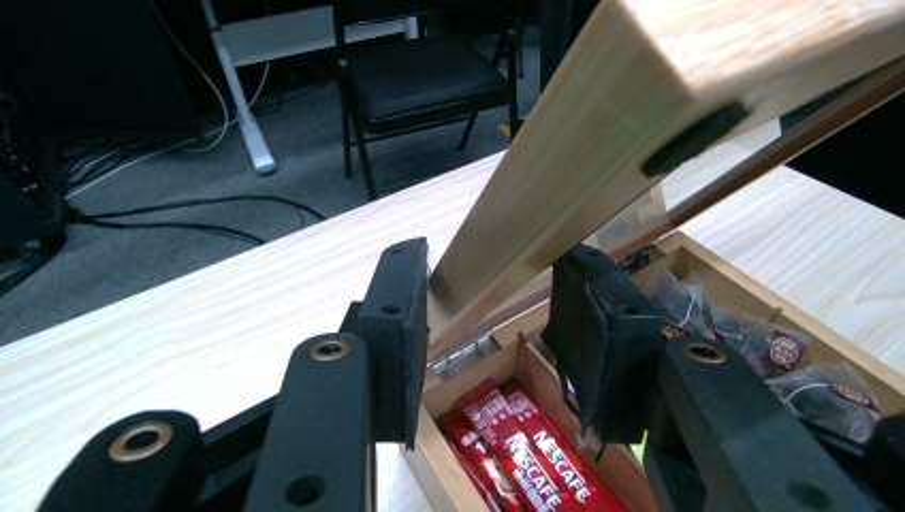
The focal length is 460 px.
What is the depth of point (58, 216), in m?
1.386
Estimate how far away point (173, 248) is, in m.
1.387
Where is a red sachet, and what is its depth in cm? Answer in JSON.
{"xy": [481, 402], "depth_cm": 25.7}
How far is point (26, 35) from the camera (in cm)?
140.8
